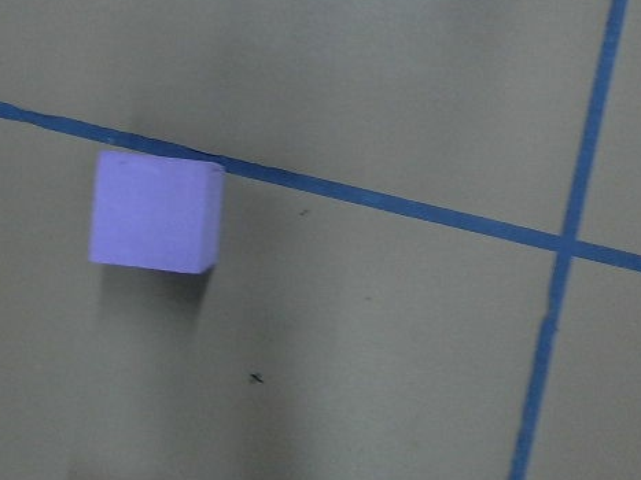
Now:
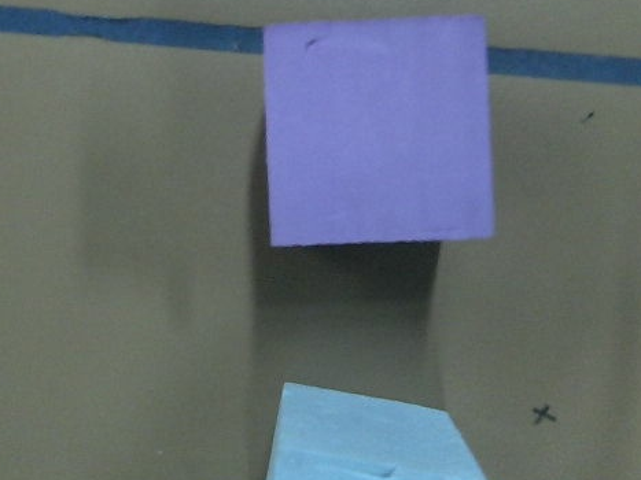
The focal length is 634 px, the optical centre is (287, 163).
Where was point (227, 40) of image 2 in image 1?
[107, 136]
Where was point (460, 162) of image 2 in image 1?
[187, 234]
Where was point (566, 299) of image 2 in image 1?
[277, 312]
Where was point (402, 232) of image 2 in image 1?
[153, 264]
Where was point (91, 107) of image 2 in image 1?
[25, 164]
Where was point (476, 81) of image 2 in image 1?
[200, 194]
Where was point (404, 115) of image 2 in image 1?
[162, 206]
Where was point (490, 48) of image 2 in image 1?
[257, 162]
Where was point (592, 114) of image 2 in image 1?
[308, 209]
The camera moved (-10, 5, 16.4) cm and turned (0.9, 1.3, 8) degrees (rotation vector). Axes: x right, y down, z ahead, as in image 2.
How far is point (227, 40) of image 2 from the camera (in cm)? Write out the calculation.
In image 1: (107, 136)
Lens distortion: small
Without the rotation = (107, 136) rotated by (-0.9, -1.3, -8) degrees = (90, 172)
Disparity in x = 90 − 227 = -137 px
Pixels from centre = 90 − 287 = -197 px
Depth = (focal length × move right − pixels from centre × move ahead) ÷ disparity = (634 × (-10) − (-197) × 16.4) ÷ (-137) = (-6340 − (-3230.8)) ÷ (-137) = -3109.2 ÷ (-137) = 22.7 cm
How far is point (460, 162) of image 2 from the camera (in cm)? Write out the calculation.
In image 1: (187, 234)
Lens distortion: small
Without the rotation = (187, 234) rotated by (-0.9, -1.3, -8) degrees = (184, 259)
Disparity in x = 184 − 460 = -276 px
Pixels from centre = 184 − 287 = -103 px
Depth = (focal length × move right − pixels from centre × move ahead) ÷ disparity = (634 × (-10) − (-103) × 16.4) ÷ (-276) = (-6340 − (-1689.2)) ÷ (-276) = -4650.8 ÷ (-276) = 16.9 cm
